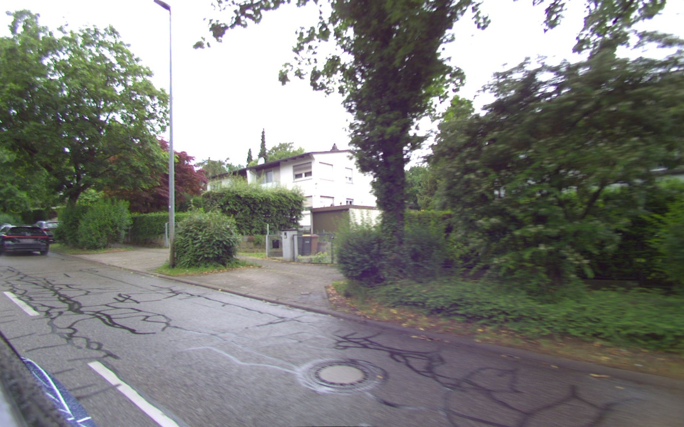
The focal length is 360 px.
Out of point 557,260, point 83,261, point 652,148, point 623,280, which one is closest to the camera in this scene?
point 652,148

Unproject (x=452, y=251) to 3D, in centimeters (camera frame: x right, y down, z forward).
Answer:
(223, 74, 683)

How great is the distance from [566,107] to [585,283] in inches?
94.7

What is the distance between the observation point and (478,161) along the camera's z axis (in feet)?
17.6

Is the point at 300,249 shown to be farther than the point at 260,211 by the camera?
No

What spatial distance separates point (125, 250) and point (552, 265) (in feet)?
69.8

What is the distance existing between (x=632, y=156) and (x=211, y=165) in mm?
44933

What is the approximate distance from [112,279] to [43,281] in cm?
153

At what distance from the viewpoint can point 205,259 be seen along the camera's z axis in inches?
451

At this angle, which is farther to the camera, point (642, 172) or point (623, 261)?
point (623, 261)

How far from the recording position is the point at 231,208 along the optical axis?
56.5 ft

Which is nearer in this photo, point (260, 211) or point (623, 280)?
point (623, 280)

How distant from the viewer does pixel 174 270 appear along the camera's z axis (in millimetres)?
11505

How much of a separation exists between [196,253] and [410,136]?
26.3 ft

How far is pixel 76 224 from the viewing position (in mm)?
19937

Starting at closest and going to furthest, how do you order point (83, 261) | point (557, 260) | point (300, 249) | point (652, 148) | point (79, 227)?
point (652, 148), point (557, 260), point (300, 249), point (83, 261), point (79, 227)

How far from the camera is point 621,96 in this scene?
434 cm

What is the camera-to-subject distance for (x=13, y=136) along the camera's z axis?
1783cm

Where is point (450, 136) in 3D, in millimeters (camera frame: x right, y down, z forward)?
(2118, -1365, 6587)

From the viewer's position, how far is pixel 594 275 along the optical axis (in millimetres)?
4452

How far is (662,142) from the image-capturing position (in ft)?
13.9

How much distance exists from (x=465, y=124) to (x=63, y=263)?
16291 millimetres

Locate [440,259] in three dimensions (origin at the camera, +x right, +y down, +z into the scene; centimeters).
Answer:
(189, 85, 648)
